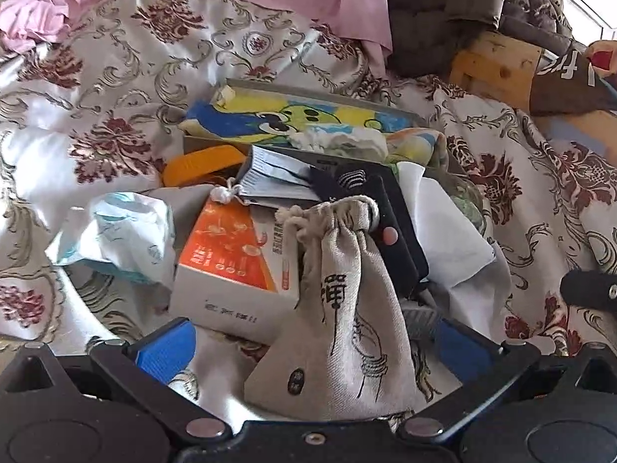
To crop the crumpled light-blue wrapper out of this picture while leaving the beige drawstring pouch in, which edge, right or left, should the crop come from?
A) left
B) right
A
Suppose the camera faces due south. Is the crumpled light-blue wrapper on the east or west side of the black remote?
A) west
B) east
B
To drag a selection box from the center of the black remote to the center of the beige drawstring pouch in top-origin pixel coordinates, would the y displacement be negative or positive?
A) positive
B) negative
A
